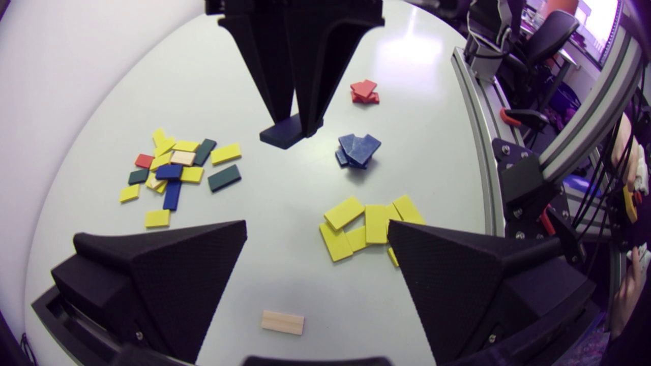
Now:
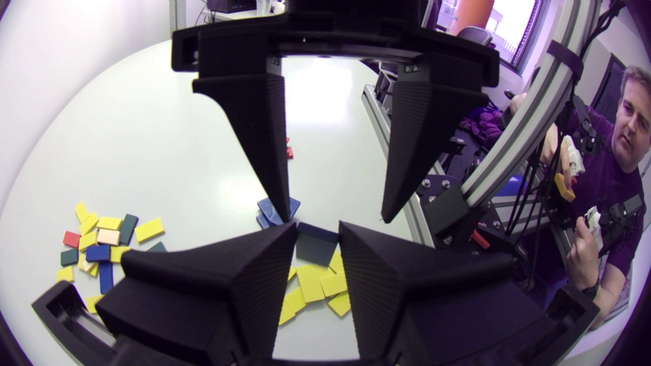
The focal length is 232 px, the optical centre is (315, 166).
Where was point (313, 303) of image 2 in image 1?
[374, 245]
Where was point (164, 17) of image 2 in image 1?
out of view
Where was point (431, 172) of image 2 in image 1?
[512, 140]
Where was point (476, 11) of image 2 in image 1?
[564, 1]
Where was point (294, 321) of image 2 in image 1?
[351, 260]
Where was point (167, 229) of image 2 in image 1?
[244, 153]
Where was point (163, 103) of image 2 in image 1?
hidden
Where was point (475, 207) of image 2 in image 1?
[549, 182]
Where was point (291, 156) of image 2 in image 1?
[377, 101]
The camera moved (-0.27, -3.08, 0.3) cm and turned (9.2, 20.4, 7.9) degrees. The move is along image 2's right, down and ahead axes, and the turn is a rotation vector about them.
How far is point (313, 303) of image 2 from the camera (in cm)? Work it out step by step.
Same point in image 1: (374, 245)
Lens distortion: too large to triangulate
Depth by eye ≈ 21.6 cm
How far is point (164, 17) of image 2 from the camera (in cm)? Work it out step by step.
Same point in image 1: out of view, so can't triangulate
Depth by eye ≈ 76.7 cm
